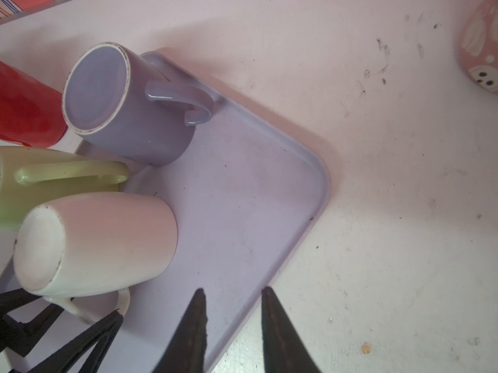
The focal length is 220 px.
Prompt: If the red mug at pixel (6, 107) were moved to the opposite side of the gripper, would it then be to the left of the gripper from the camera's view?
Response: No

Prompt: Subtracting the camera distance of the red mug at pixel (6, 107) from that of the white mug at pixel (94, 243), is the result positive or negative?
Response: Negative

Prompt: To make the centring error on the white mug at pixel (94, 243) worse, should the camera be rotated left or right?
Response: Right

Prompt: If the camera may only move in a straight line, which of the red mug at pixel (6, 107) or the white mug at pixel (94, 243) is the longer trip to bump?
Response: The red mug

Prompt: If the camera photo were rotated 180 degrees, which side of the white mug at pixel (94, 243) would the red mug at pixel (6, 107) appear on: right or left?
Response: Right

